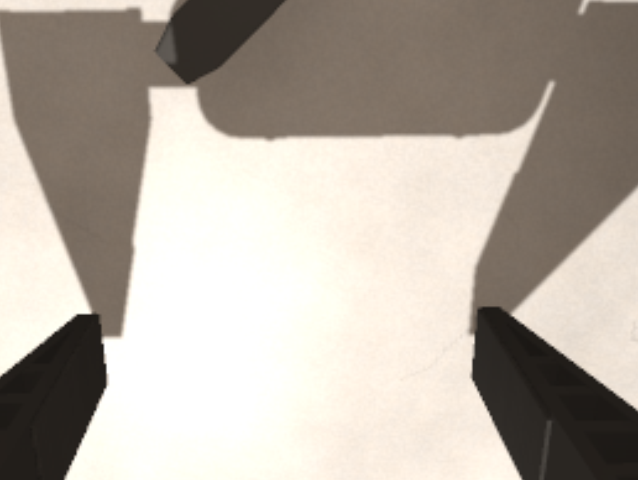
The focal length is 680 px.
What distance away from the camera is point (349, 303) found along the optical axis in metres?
0.14

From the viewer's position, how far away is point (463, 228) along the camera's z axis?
0.14 metres

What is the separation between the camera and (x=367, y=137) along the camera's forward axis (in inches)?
5.12

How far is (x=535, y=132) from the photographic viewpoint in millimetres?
131

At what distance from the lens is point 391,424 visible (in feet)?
0.51

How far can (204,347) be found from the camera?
0.14 meters

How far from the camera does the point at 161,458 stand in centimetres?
15.5

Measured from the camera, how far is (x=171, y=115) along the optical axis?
0.13 meters
